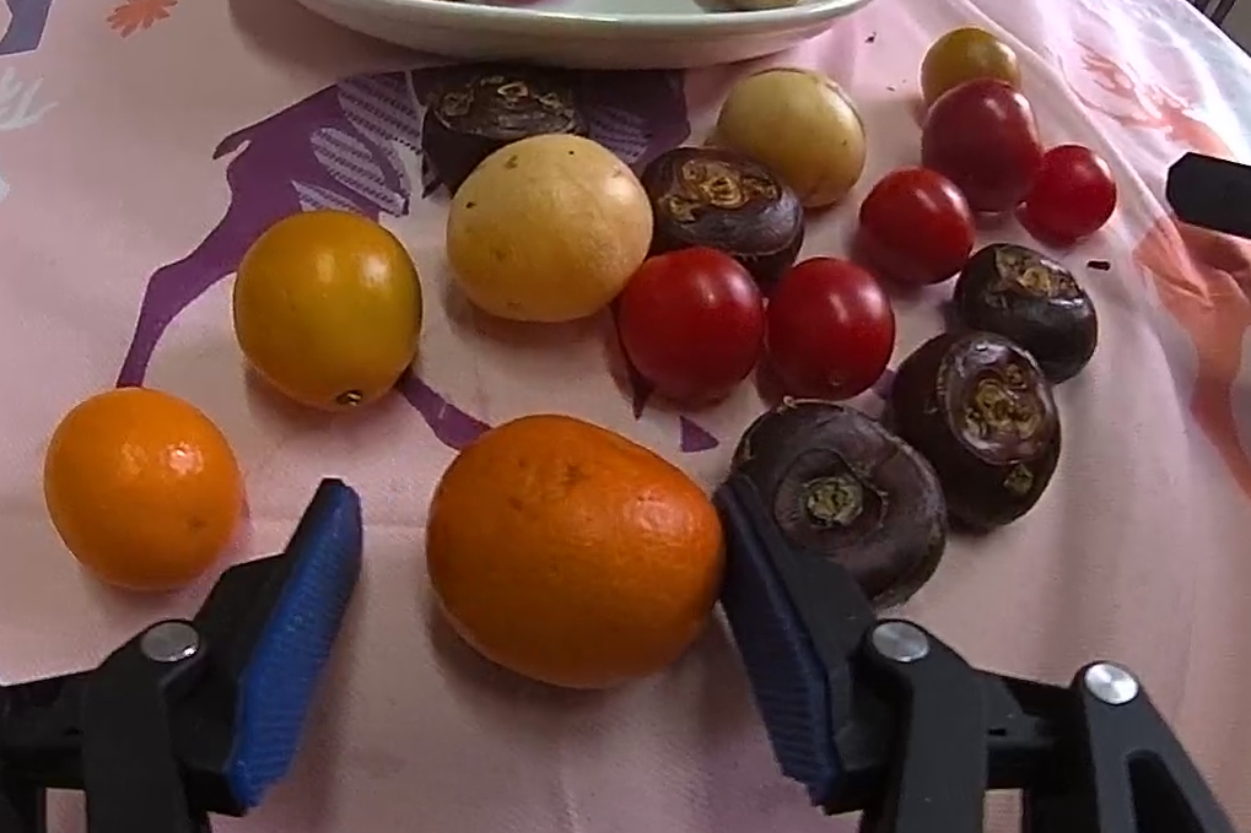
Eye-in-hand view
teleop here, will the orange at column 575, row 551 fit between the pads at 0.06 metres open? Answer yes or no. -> yes
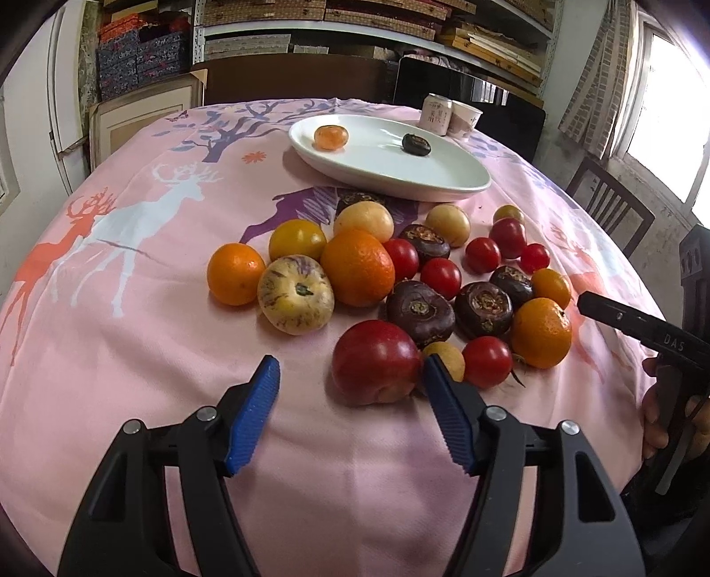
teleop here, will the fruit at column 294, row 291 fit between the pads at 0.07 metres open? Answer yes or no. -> yes
